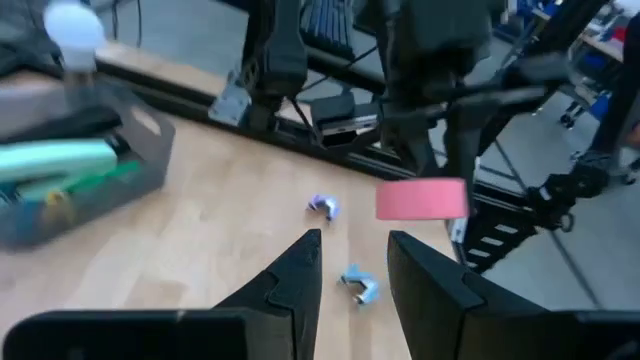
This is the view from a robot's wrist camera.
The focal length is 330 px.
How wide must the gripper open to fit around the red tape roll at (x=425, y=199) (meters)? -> 0.026 m
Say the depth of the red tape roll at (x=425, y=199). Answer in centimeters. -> 20.5 cm
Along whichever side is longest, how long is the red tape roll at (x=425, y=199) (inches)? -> 2.3 in
